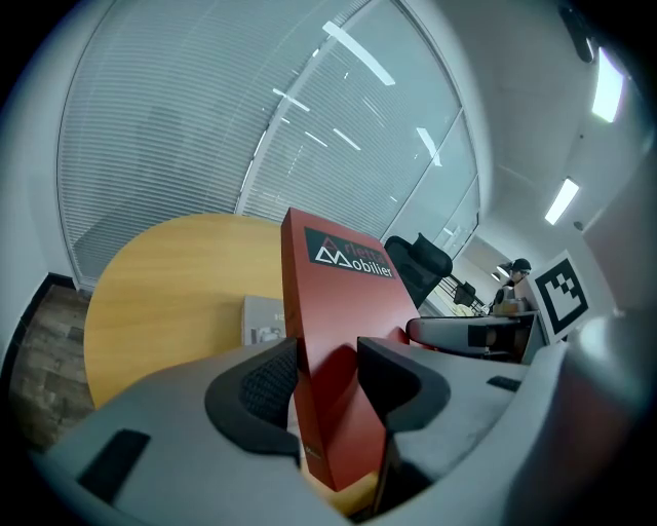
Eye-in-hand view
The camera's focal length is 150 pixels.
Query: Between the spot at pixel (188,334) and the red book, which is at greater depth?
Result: the spot at pixel (188,334)
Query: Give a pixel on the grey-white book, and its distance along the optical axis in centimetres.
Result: (261,321), 25.6 cm
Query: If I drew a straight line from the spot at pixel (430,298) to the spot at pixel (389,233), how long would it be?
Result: 67.2 cm
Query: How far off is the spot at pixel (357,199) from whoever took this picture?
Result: 97.3 cm
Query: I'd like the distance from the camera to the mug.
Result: no mug in view
